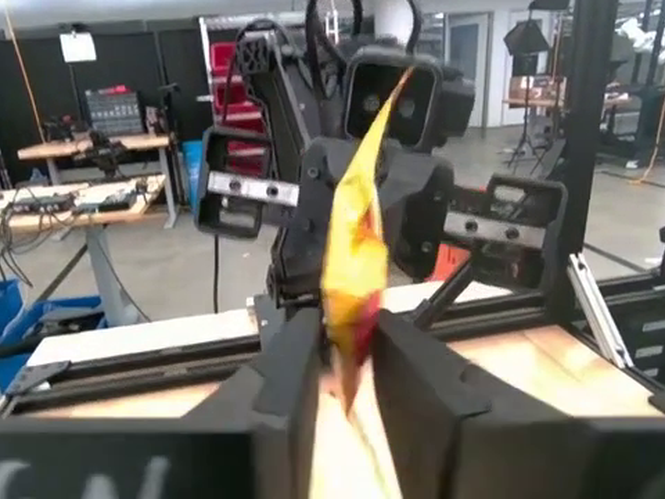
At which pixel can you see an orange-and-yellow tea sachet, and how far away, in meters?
(353, 250), 0.096 meters

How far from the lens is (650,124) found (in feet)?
15.921

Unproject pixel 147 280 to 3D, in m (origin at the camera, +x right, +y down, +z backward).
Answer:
(-1.216, 0.204, -2.871)

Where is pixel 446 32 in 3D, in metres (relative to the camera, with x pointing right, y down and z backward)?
(1.176, -2.246, -4.719)

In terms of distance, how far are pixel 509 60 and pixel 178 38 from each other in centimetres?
339.2

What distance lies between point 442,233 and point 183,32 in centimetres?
411.4

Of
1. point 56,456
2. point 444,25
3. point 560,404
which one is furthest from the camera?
point 444,25

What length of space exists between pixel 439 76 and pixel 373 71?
0.035 metres

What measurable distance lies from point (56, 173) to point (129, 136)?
0.648 metres

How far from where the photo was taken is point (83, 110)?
11.973 feet

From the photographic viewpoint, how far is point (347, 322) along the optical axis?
0.098m

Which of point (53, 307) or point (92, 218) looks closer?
point (92, 218)

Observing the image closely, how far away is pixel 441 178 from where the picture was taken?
0.703 ft

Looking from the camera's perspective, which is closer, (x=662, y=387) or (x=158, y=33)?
(x=662, y=387)

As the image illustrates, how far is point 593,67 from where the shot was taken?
1.776 ft

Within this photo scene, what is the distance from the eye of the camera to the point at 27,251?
10.901ft

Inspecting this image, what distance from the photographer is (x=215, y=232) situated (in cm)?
24.3

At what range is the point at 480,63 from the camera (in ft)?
15.889
